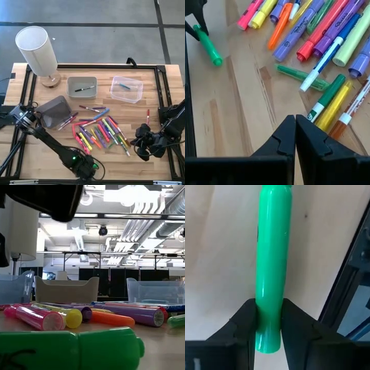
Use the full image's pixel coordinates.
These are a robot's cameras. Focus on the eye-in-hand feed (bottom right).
Looking at this photo, what's the depth of point (255, 249)?
Roughly 76 mm.
Looking at this photo, what's the depth of point (242, 287)?
Roughly 79 mm.
Looking at this photo, what's the depth of point (189, 272)?
Roughly 69 mm.
Looking at this photo, what's the depth of the green marker located at (272, 262)?
Roughly 76 mm.
Looking at this photo, what's the depth of point (354, 195)?
Roughly 84 mm.
Looking at this photo, what's the depth of point (220, 250)?
Roughly 70 mm.
i need the depth for point (336, 234)
Depth: 88 mm.
Compute the depth of point (250, 312) in camera coordinates.
It's 80 mm away.
